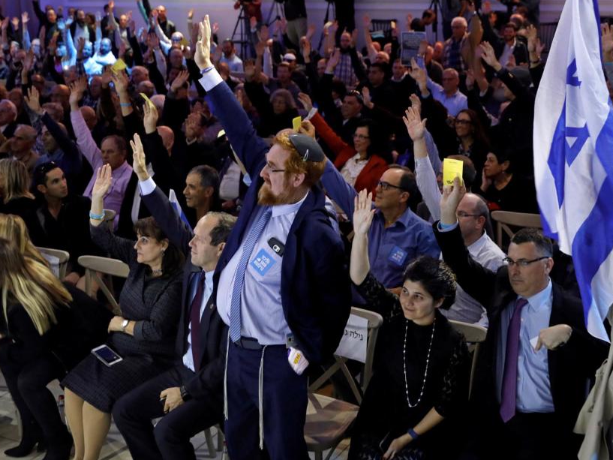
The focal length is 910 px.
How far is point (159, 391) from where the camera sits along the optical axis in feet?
12.5

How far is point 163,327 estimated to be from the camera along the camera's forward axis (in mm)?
3883

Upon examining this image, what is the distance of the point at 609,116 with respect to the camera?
2836mm

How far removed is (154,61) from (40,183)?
16.3 feet

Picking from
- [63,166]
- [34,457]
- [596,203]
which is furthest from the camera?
[63,166]

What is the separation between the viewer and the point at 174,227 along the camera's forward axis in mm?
3911

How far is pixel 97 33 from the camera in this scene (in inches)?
510

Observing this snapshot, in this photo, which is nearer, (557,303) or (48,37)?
(557,303)

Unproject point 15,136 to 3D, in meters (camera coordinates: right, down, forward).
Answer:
(-1.84, -0.60, 5.82)

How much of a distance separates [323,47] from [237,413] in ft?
35.6

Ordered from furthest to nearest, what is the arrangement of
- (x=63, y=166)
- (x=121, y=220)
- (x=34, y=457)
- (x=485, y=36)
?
(x=485, y=36), (x=63, y=166), (x=121, y=220), (x=34, y=457)

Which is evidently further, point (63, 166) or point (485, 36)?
point (485, 36)

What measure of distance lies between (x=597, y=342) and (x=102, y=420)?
2058 millimetres

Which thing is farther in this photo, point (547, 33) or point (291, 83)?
point (547, 33)

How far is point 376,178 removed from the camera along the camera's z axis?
17.6 feet

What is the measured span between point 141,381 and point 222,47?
8074 millimetres

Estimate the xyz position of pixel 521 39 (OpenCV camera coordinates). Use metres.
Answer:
(2.23, -1.98, 9.28)

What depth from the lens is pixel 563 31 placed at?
295cm

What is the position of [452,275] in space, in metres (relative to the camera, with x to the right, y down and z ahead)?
(0.53, 0.16, 3.28)

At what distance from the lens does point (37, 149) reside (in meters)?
7.07

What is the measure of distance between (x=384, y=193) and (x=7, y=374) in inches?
74.5

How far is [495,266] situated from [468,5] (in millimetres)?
8037

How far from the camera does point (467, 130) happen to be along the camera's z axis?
5.79 metres
